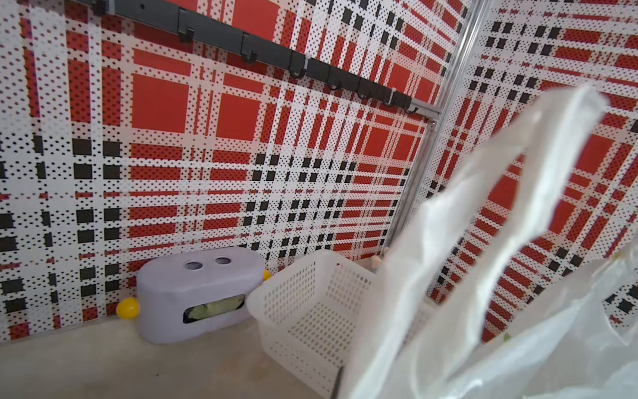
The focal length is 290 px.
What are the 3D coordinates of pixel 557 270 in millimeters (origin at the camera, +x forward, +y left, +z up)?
(610, -562, -156)

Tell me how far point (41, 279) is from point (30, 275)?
1.4 centimetres

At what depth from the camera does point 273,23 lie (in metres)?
0.495

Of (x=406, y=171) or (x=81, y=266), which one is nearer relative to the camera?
(x=81, y=266)

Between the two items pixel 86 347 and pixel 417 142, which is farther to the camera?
pixel 417 142

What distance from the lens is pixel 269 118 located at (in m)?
0.570

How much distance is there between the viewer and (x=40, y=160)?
1.385ft

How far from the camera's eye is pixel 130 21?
0.406 meters

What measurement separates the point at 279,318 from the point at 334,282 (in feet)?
0.521

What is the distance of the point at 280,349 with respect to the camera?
484 mm

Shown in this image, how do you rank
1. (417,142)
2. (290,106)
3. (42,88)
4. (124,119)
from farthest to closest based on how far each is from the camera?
(417,142) > (290,106) > (124,119) > (42,88)

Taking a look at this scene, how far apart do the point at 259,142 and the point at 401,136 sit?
0.414 m

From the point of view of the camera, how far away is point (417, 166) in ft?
2.882

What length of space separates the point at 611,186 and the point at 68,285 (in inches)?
40.09

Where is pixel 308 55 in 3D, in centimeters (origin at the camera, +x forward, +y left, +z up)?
(50.8, 1.4, 22.6)

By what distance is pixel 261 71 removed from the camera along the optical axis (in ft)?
1.709

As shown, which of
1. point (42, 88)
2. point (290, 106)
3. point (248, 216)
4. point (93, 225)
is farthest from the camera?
point (248, 216)

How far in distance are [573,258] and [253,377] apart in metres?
0.707

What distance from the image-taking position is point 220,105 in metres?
0.511

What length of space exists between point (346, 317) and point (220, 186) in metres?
0.372

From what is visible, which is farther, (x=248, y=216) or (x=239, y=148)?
(x=248, y=216)

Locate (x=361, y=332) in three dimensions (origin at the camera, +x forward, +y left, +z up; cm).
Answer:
(8.3, -1.3, -3.7)

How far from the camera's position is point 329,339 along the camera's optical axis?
579mm
